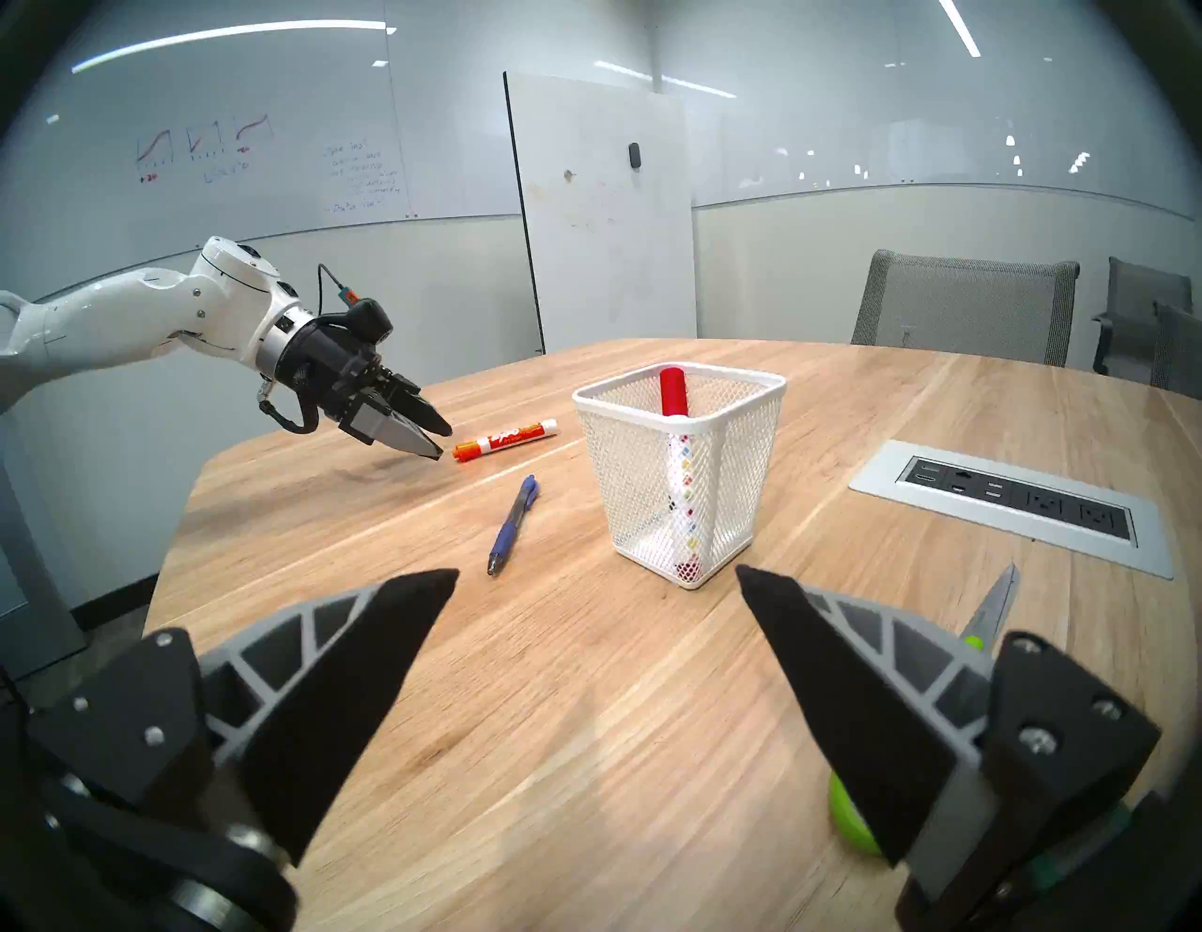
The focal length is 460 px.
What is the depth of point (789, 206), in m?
2.358
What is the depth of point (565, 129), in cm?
197.3
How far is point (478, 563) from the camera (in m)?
0.312
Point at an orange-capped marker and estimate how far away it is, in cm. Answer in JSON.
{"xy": [486, 445], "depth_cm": 49.2}
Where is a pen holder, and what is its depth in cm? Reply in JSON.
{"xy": [682, 480], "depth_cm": 22.6}
